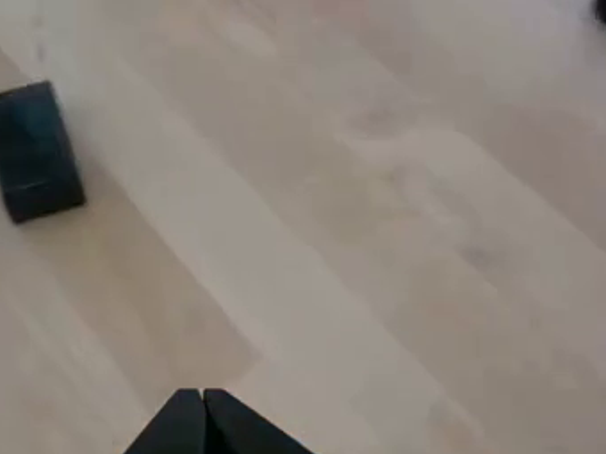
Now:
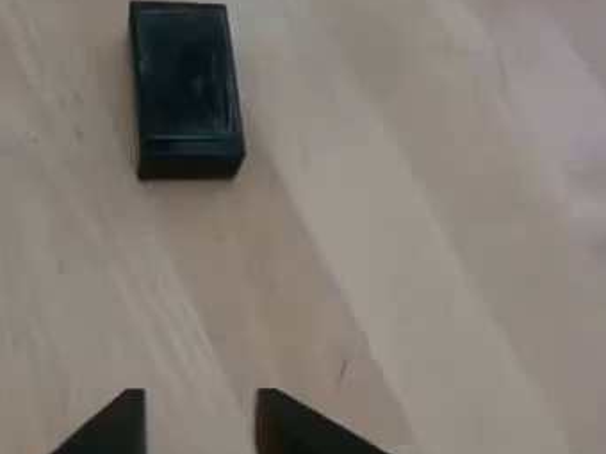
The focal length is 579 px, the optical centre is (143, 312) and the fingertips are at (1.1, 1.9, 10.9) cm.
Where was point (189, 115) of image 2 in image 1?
[36, 165]
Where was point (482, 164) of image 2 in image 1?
[280, 136]
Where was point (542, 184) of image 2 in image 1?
[333, 137]
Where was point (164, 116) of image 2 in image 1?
[18, 172]
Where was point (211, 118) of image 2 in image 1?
[52, 163]
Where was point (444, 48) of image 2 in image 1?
[234, 56]
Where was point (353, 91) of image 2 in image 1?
[169, 111]
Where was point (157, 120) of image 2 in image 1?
[13, 176]
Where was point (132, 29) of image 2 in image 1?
out of view
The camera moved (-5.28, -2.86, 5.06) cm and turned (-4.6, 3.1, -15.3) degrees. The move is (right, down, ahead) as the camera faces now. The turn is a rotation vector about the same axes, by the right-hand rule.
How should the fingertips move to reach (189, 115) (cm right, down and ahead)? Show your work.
Match in image 1: (36, 165)
Lens distortion: small
With the camera's turn undone = (36, 165) rotated by (4.6, -3.1, 15.3) degrees = (51, 85)
Parallax in x = 51 - 189 = -138 px
Pixels from centre = 51 - 143 = -92 px
Depth = (focal length × move right - pixels from centre × move ahead) / parallax = (579 × (-5.28) - (-92) × 5.06) / (-138) = (-3057.12 - (-465.52)) / (-138) = -2591.6 / (-138) = 18.8 cm
Right of the camera = (x - centre x) × depth / focal length = (189 - 143) × 18.8 / 579 = 1.5 cm
Down from the camera = (y - centre y) × depth / focal length = (115 - 312) × 18.8 / 579 = -6.4 cm
From the fingertips = (right, down, depth) - fingertips = (1.5, -6.4, 18.8) - (1.1, 1.9, 10.9) = (0.4, -8.3, 7.9) cm
Would closing now pinch that exact spot? no
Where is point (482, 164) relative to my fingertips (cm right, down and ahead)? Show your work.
Match in image 1: (280, 136)
Lens distortion: small
With the camera's turn undone = (280, 136) rotated by (4.6, -3.1, 15.3) degrees = (299, 126)
Parallax in x = 299 - 482 = -183 px
Pixels from centre = 299 - 143 = 156 px
Depth = (focal length × move right - pixels from centre × move ahead) / parallax = (579 × (-5.28) - 156 × 5.06) / (-183) = (-3057.12 - 789.36) / (-183) = -3846.48 / (-183) = 21.0 cm
Right of the camera = (x - centre x) × depth / focal length = (482 - 143) × 21.0 / 579 = 12.3 cm
Down from the camera = (y - centre y) × depth / focal length = (164 - 312) × 21.0 / 579 = -5.4 cm
From the fingertips = (right, down, depth) - fingertips = (12.3, -5.4, 21.0) - (1.1, 1.9, 10.9) = (11.2, -7.3, 10.1) cm
Would closing now pinch that exact spot? no
